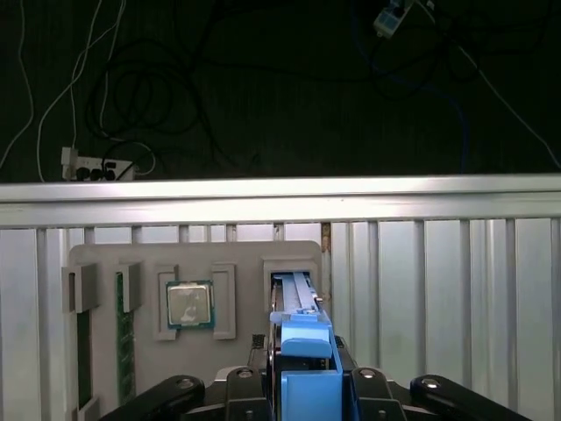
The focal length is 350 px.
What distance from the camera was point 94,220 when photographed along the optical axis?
0.291m

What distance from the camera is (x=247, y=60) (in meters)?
1.128

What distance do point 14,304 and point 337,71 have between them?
3.564 feet

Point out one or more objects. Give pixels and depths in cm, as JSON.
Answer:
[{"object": "disk", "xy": [302, 338], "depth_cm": 12.8}, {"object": "grey fixture tray", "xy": [237, 263], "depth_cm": 28.2}, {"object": "processor chip", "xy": [190, 304], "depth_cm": 27.1}]

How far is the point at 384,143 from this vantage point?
3.738ft

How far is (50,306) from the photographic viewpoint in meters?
0.290

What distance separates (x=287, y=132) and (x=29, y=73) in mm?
873

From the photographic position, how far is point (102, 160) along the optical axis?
1.069m

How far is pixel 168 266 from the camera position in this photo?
275mm

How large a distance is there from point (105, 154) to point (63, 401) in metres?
0.985

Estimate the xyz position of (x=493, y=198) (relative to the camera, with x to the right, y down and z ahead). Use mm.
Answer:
(184, -14, 296)

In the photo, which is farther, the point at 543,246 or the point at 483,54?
the point at 483,54

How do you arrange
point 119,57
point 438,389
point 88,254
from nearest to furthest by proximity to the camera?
point 438,389 → point 88,254 → point 119,57

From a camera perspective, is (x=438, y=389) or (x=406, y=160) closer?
(x=438, y=389)

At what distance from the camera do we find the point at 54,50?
1131 mm

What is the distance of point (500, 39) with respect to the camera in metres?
1.138

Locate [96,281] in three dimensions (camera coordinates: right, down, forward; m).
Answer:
(-0.148, 0.054, 0.277)

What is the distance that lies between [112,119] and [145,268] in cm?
102.0
